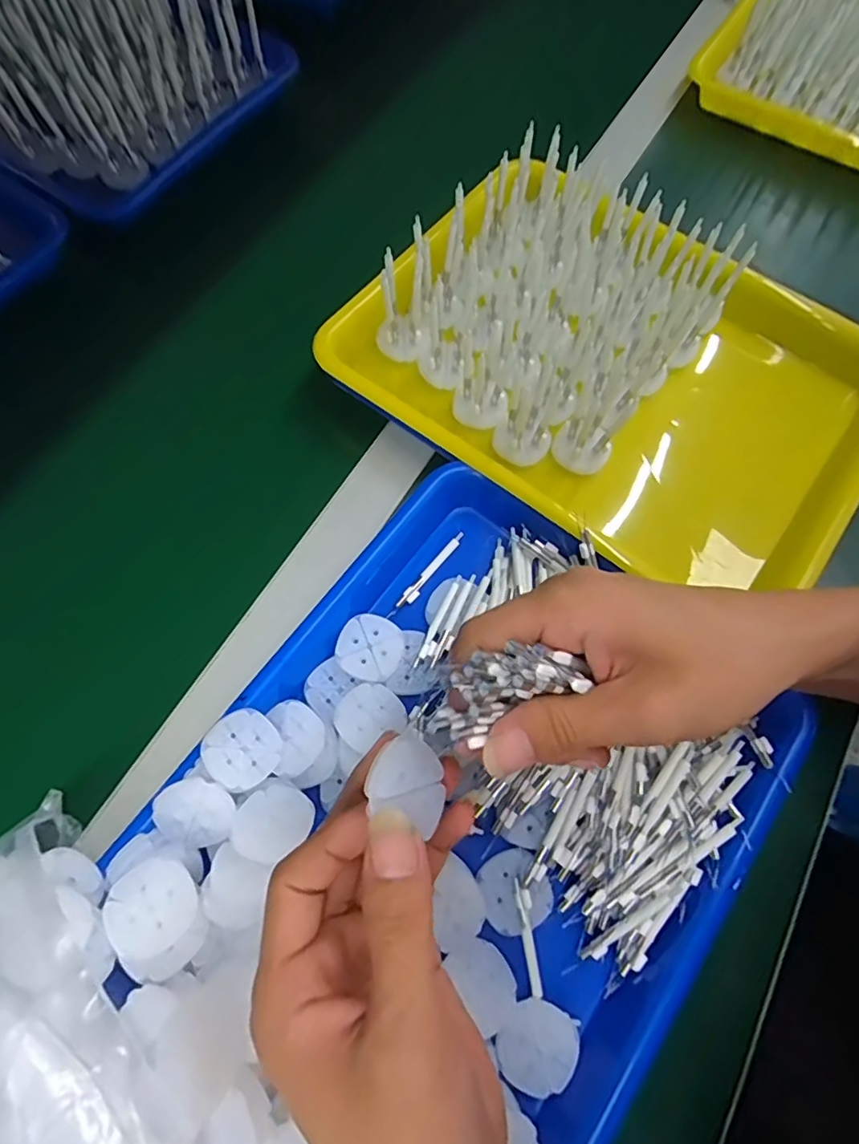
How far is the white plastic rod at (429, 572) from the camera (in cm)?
33.8
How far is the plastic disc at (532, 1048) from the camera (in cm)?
25.6
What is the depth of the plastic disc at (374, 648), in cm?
31.4
